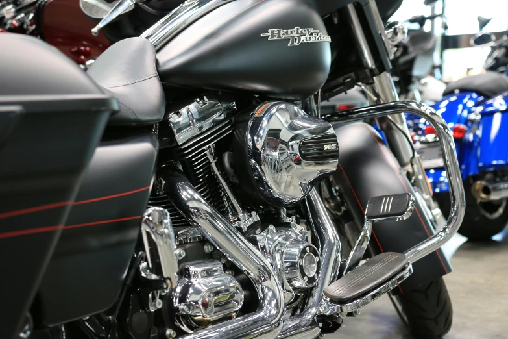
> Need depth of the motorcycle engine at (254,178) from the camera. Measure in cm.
170.8 cm
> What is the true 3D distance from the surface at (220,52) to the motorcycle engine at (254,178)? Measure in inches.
10.4 in
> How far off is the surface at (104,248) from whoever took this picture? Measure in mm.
1370 mm
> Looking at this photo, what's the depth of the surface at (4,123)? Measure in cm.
116.7 cm
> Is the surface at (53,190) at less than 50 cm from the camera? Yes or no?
No
